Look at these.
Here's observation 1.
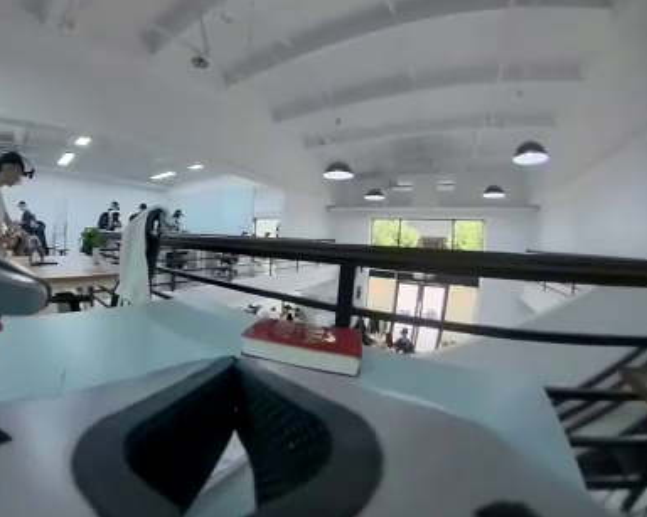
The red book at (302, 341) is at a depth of 0.6 m.
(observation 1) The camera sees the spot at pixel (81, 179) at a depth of 3.8 m.
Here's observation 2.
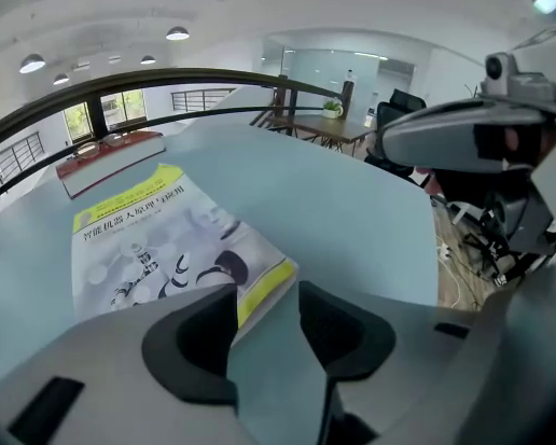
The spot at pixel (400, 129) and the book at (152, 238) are 0.2 m apart.
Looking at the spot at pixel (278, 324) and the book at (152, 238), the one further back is the book at (152, 238).
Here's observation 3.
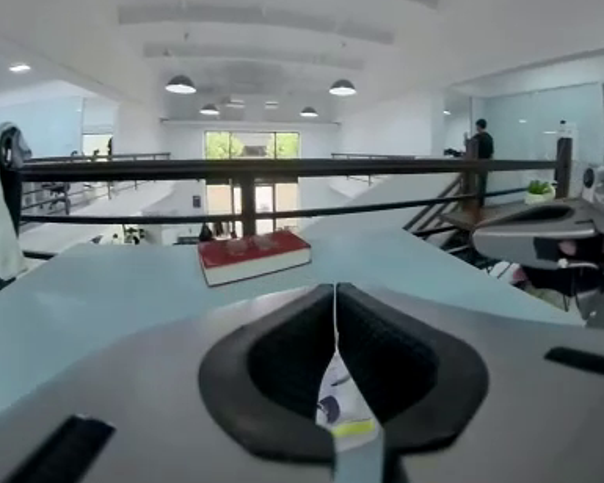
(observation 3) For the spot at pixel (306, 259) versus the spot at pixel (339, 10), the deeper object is the spot at pixel (339, 10).
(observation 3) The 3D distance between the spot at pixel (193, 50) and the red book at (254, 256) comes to 5.6 m.
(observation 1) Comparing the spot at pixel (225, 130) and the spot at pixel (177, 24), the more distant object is the spot at pixel (225, 130).
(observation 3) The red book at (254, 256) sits 0.6 m from the camera.
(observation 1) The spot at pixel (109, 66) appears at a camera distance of 1.9 m.
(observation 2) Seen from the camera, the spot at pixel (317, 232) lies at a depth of 0.2 m.
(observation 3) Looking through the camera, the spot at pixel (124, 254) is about 0.7 m away.
